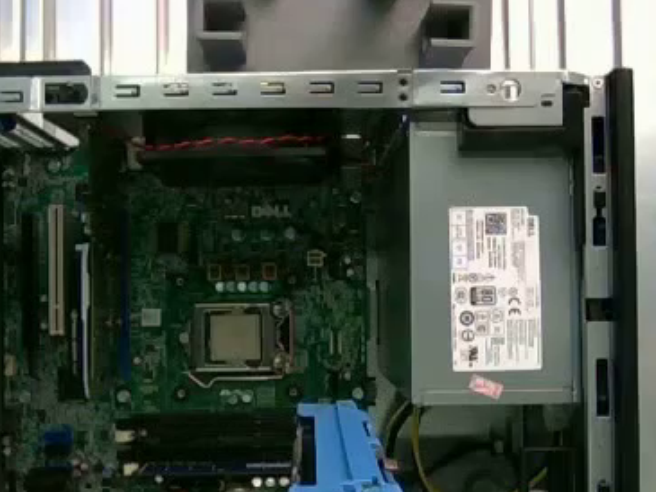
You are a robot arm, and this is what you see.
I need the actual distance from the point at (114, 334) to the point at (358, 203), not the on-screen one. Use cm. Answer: 18.8 centimetres
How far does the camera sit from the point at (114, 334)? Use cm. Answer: 47.6 centimetres
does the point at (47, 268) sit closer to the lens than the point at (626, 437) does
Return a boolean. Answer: false
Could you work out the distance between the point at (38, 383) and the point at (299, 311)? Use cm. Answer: 18.3 centimetres
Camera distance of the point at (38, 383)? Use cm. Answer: 46.9 centimetres
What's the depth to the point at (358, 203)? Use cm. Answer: 48.4 centimetres
